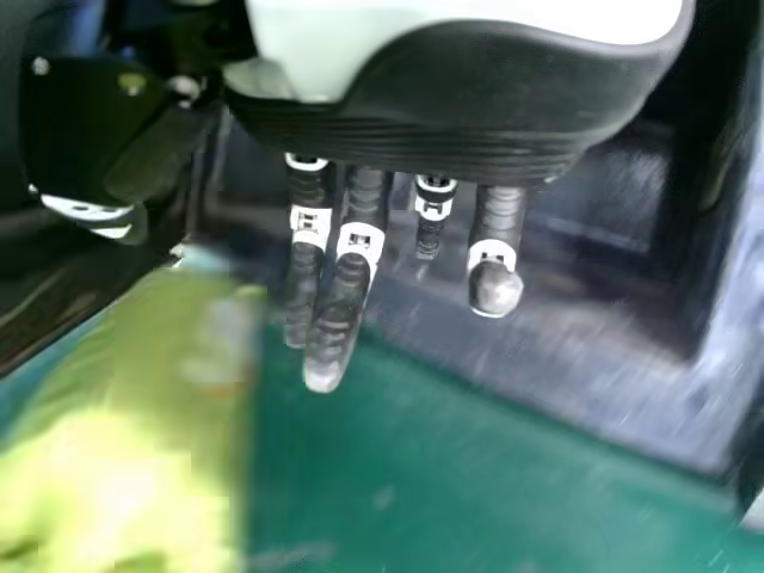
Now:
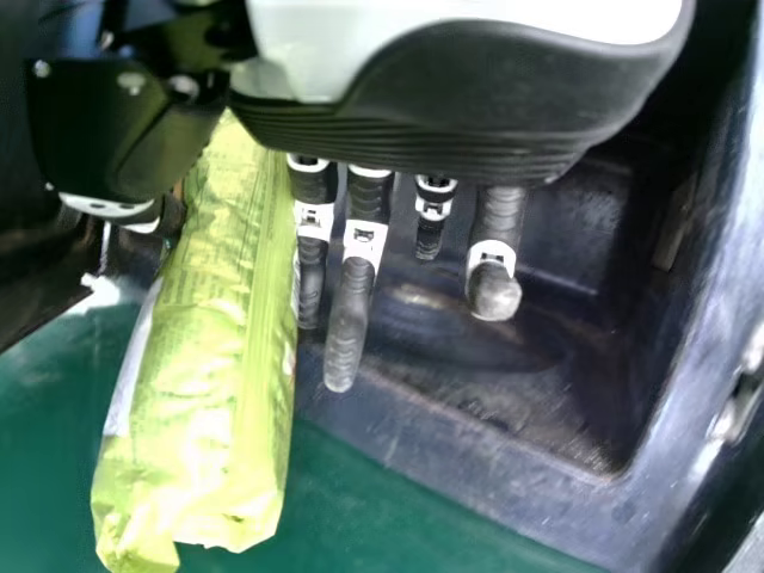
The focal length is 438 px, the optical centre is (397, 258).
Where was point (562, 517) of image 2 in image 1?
[640, 413]
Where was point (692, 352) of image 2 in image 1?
[740, 245]
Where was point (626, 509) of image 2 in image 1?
[697, 399]
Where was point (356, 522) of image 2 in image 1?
[453, 431]
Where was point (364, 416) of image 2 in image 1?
[454, 337]
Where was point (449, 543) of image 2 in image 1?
[539, 447]
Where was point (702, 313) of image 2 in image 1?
[743, 210]
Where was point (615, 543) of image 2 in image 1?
[690, 436]
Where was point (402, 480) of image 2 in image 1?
[491, 396]
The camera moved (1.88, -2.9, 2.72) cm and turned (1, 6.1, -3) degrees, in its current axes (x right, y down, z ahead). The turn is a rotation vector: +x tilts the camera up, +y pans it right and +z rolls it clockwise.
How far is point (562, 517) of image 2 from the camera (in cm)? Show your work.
In image 1: (640, 413)
Lens distortion: too large to triangulate
Estimated depth ≈ 15.4 cm
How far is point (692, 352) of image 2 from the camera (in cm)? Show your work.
In image 1: (740, 245)
Lens distortion: too large to triangulate
Estimated depth ≈ 13.1 cm
